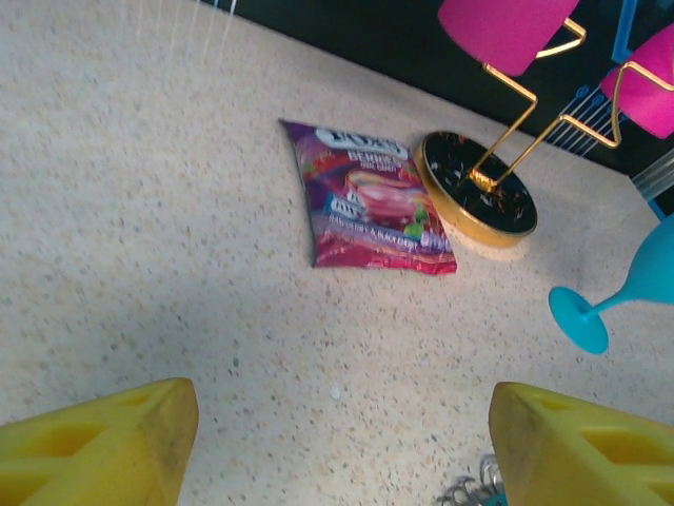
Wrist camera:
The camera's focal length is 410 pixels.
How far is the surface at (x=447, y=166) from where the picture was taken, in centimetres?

43.2 cm.

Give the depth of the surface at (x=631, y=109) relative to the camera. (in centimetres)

38.1 cm.

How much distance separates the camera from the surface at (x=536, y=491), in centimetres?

7.3 cm.

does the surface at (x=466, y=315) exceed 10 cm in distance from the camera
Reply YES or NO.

YES.

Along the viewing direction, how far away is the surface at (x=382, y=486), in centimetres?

23.2 cm.

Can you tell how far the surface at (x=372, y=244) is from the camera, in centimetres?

30.9 cm.

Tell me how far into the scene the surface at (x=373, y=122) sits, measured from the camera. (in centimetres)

45.7 cm.

